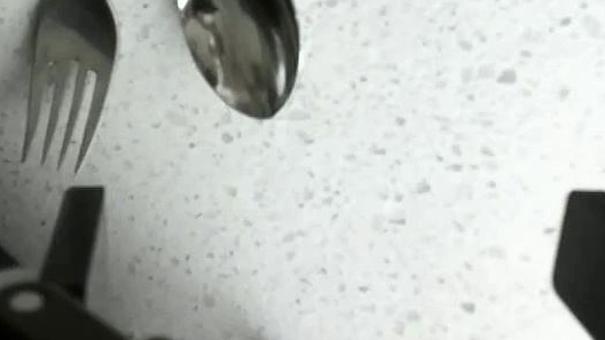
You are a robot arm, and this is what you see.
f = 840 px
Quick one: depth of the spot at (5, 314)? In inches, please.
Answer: Roughly 4 in from the viewpoint.
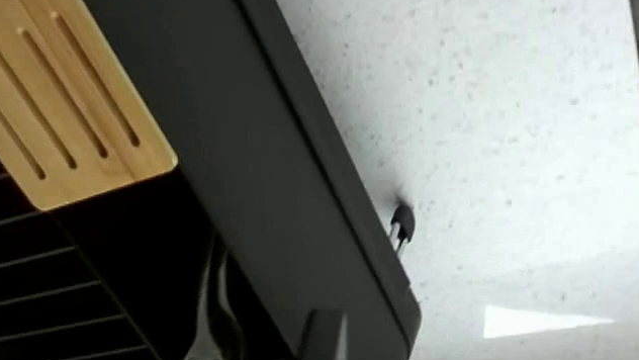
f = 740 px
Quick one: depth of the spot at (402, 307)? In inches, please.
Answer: Roughly 16 in from the viewpoint.
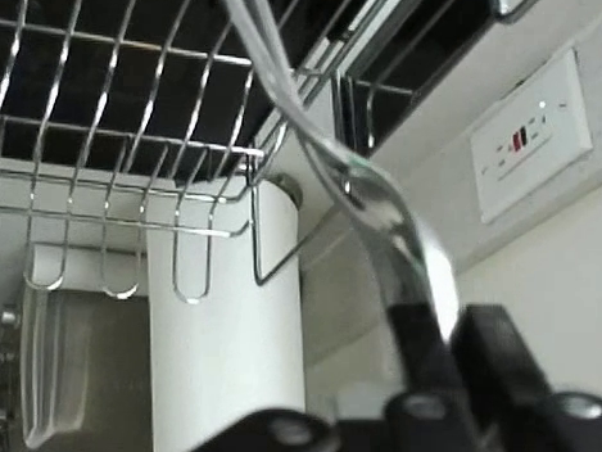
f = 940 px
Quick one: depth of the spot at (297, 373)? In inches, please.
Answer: Roughly 32 in from the viewpoint.
